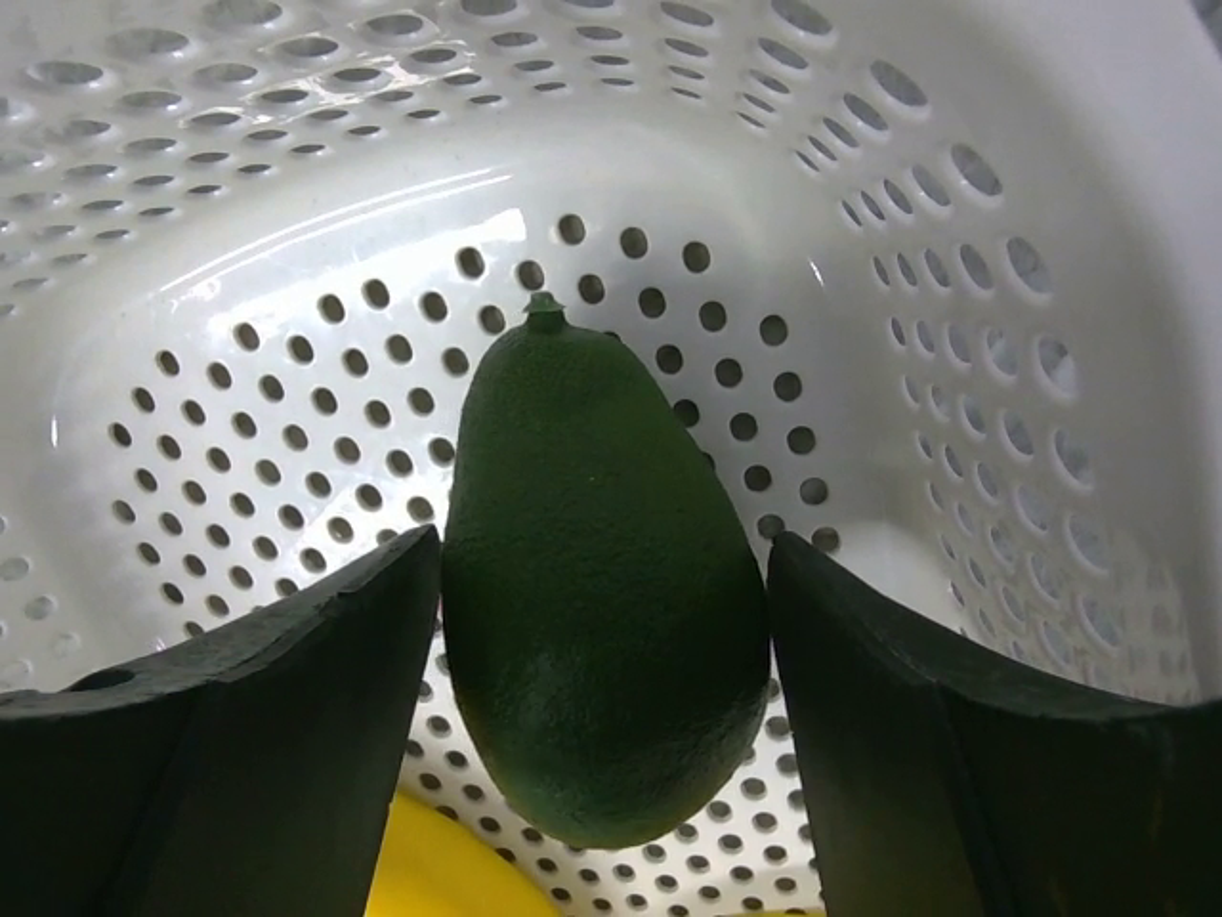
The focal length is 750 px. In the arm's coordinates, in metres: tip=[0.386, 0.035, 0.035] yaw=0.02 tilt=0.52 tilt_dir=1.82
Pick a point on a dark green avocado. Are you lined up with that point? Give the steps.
Dark green avocado: at (602, 652)
Going straight down, the gripper lands at: (598, 547)
Offset right in the image: about 0.007 m
Offset up in the image: about 0.005 m, after correcting for the viewing angle (in raw pixels, the point is below the landing spot)
Image right, in the arm's axes = (cos(yaw), sin(yaw)) = (cos(0.02), sin(0.02)) = (1.000, 0.020)
Image up, in the arm's axes = (-sin(yaw), cos(yaw)) = (-0.020, 1.000)
Move = offset right * image right + offset up * image up = 0.007 * (1.000, 0.020) + 0.005 * (-0.020, 1.000) = (0.007, 0.005) m
New position = tip + move = (0.386, 0.035) + (0.007, 0.005) = (0.393, 0.040) m
Length of the move = sqrt(0.007^2 + 0.005^2) = 0.009 m
Lined up (within 0.02 m)? 0.009 < 0.02, so yes
